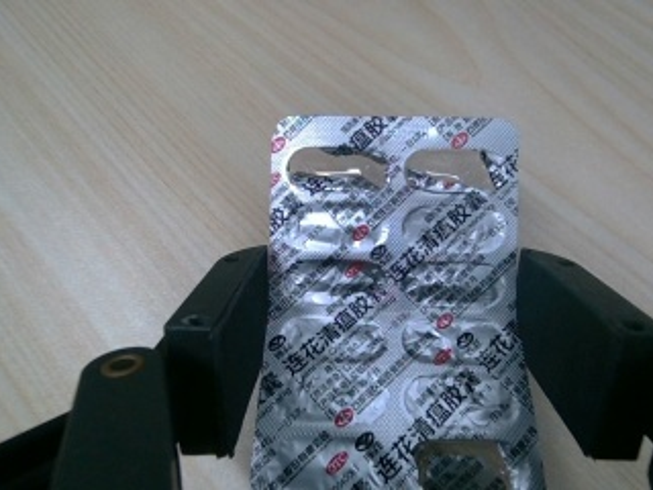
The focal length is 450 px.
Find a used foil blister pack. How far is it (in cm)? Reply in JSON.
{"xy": [394, 403], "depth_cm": 7.9}
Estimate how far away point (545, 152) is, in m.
0.132
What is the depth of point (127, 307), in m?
0.121
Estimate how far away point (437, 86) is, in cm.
14.0
